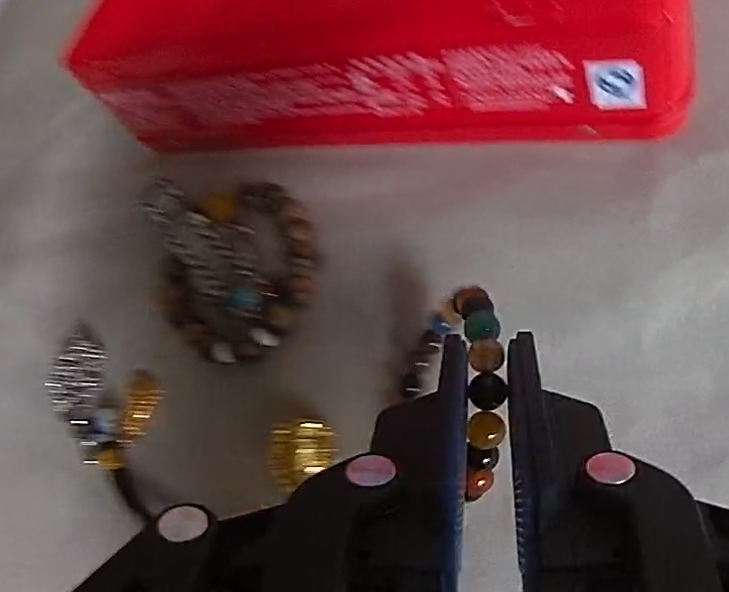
What's the camera depth reading for the spot at (200, 9), in centimetres?
The depth of the spot at (200, 9) is 30.0cm.
What's the as-the-crow-flies distance from the spot at (673, 186) to the spot at (200, 9), in centimetres?
From the spot at (673, 186) to the spot at (200, 9) it is 26.0cm.
Could you estimate how far the spot at (390, 355) is from the camera, in centimetres?
The spot at (390, 355) lies at roughly 19.2cm from the camera.
Which one is closer up, the spot at (637, 34) or the spot at (141, 212)?
Comparing how far the spot at (637, 34) and the spot at (141, 212) are from the camera, the nearer is the spot at (637, 34).
The spot at (673, 186) or the spot at (228, 438): which one is farther away from the camera?
Depth comparison of the spot at (673, 186) and the spot at (228, 438): the farther is the spot at (228, 438).
Looking at this photo, what's the depth of the spot at (420, 362), in centimetres?
The distance between the lens and the spot at (420, 362) is 18.4cm.
